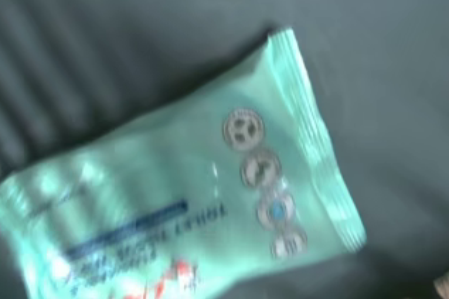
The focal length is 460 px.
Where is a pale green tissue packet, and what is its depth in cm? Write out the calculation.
Location: (200, 203)
Opposite edges: (29, 295), (327, 135)
Apparent size = √((327 − 29)² + (295 − 135)²) = 338 px
Actual size ≈ 12.1 cm
Depth = focal length × actual size ÷ apparent size = 460 × 12.1 ÷ 338 = 16.5 cm
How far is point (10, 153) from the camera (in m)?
0.17
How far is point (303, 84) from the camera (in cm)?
16.6
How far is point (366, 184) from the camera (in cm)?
18.5
